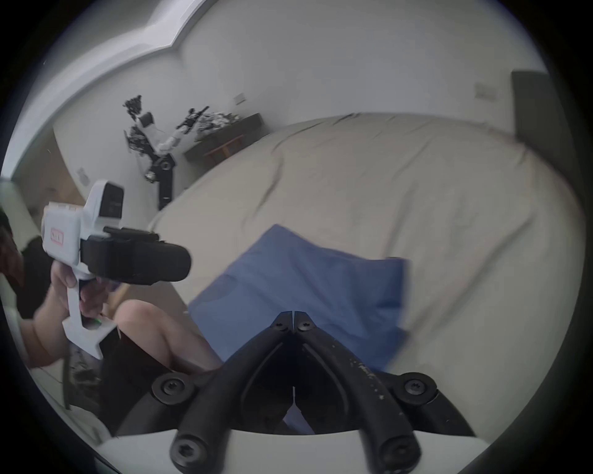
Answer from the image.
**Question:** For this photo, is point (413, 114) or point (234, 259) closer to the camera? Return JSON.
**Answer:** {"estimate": "point (234, 259)"}

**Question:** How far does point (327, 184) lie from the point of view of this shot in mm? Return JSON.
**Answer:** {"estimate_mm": 404}

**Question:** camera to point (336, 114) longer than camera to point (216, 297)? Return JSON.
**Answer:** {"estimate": true}

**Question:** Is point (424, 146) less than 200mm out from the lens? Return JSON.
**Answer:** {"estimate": false}

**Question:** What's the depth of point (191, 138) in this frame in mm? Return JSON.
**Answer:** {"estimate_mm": 1771}

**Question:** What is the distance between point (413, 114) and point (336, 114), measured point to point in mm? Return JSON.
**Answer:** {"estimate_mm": 604}

